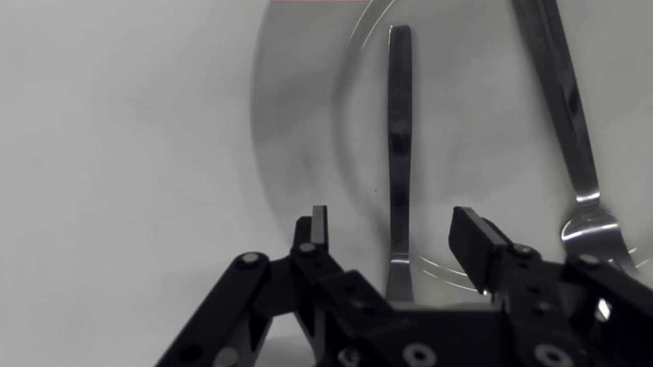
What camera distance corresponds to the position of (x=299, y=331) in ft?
0.732

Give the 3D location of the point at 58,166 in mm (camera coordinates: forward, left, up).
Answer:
(231, 174, 11)

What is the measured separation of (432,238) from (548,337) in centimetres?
11.5

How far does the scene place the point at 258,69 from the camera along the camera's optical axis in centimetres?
16.7

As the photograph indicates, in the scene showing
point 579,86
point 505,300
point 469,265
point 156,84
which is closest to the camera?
point 505,300

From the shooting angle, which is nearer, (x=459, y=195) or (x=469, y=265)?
(x=469, y=265)

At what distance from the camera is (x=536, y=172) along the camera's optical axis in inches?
6.81

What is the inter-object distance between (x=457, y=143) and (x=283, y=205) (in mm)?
94

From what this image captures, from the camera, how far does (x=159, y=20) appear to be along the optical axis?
0.647ft

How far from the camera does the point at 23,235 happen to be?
0.250 m

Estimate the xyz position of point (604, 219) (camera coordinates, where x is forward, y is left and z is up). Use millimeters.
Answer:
(169, -137, -18)

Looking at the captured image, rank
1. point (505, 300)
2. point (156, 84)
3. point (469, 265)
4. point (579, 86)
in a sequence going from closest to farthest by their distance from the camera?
point (505, 300) → point (469, 265) → point (579, 86) → point (156, 84)

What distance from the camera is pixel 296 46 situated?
0.552 feet

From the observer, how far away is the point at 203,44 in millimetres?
195

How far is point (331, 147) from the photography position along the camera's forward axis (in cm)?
18.5

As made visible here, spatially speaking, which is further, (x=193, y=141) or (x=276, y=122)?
(x=193, y=141)

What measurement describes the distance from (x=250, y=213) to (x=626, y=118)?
19.7cm

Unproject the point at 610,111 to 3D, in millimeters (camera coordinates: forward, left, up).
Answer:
(161, -134, 33)

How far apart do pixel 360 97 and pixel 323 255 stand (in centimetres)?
9.5

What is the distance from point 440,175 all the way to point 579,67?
0.078 meters

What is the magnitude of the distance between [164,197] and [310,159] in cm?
10.3

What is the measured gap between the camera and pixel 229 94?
0.199 meters
